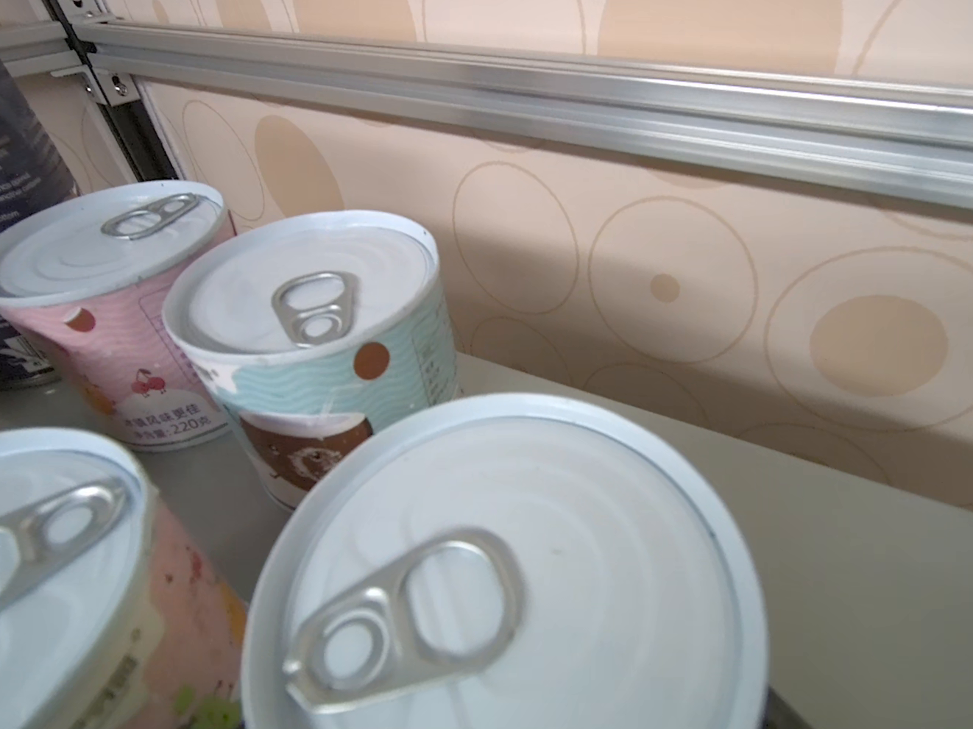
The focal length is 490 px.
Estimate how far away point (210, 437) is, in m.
0.182
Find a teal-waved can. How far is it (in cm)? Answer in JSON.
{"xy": [307, 321], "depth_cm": 12.7}
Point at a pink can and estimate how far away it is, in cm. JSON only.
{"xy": [76, 272], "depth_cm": 15.2}
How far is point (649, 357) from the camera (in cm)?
33.4
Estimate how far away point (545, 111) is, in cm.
24.5
